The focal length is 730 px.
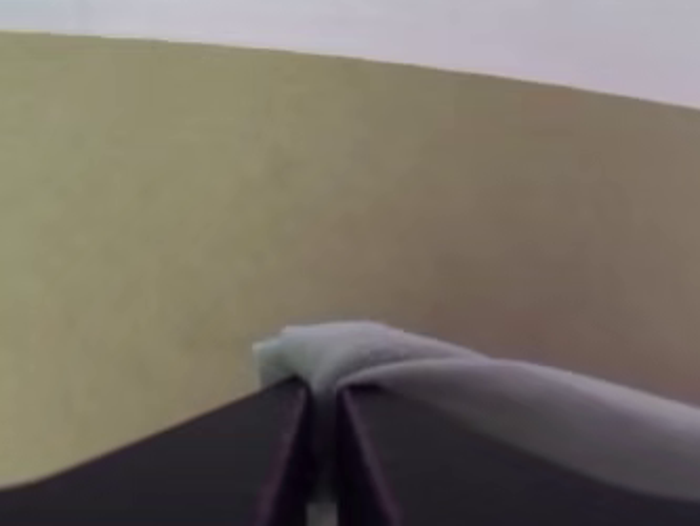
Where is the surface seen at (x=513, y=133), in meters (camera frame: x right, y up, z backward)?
(0.066, 0.052, -0.286)

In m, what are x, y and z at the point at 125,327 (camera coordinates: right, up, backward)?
(-0.064, -0.019, -0.202)

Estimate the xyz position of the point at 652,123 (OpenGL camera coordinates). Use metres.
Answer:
(0.141, 0.063, -0.312)

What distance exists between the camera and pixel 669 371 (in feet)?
0.75

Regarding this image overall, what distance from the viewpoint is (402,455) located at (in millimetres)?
68

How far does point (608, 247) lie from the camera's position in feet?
0.85

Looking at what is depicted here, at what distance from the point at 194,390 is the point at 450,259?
3.77 inches

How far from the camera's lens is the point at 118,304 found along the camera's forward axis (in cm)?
20.6

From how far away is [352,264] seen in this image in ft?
0.76

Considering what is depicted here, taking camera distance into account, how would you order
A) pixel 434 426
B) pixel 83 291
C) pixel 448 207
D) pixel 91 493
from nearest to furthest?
pixel 91 493 < pixel 434 426 < pixel 83 291 < pixel 448 207

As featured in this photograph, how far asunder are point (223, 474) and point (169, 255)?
164 mm

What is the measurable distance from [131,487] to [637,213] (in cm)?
25.7

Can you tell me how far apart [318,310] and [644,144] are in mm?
175

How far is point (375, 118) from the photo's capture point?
0.905ft

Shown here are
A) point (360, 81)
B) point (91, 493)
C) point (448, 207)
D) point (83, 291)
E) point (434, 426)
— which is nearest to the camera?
point (91, 493)

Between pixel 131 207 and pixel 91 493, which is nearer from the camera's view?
pixel 91 493

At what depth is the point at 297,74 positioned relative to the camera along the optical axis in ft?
0.93

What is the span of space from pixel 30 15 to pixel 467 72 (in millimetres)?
191

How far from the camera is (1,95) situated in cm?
24.6

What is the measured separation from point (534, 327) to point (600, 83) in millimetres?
160

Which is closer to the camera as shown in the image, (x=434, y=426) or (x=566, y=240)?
(x=434, y=426)

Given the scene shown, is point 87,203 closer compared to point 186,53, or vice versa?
point 87,203

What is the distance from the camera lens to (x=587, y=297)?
9.53 inches
